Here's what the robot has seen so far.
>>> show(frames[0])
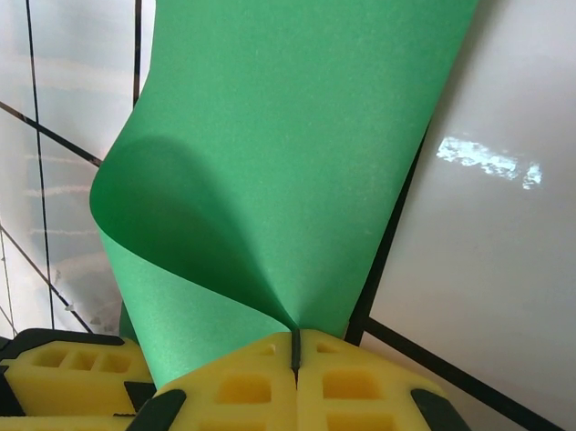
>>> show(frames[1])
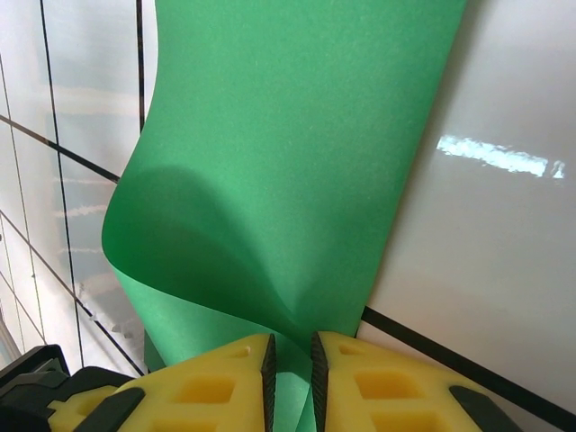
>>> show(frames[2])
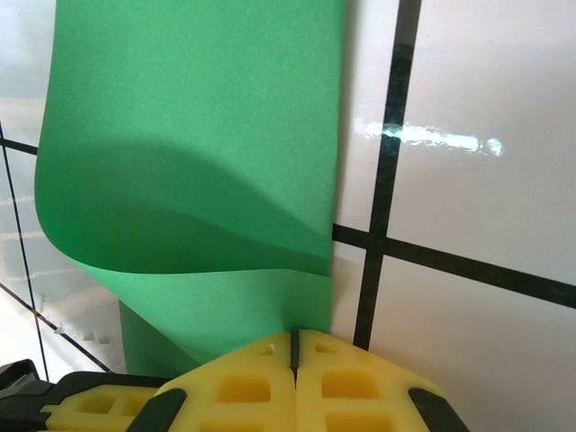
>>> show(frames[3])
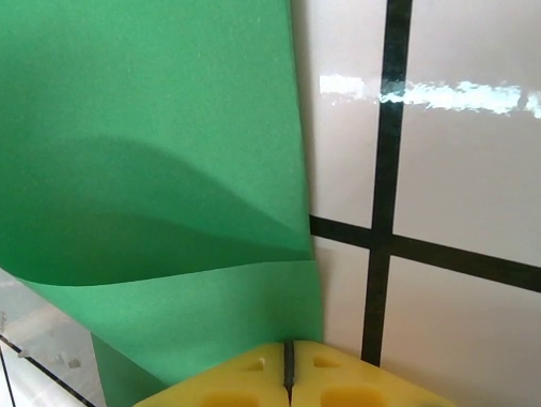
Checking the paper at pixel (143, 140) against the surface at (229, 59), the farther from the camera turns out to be the paper at pixel (143, 140).
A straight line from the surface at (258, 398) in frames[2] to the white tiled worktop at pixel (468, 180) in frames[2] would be 0.06 m long.
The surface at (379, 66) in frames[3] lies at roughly 0.07 m from the camera.
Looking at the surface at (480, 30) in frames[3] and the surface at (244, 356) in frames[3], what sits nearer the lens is the surface at (480, 30) in frames[3].
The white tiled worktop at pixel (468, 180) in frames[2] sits 0.06 m from the camera.
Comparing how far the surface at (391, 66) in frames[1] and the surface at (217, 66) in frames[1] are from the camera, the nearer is the surface at (391, 66) in frames[1].
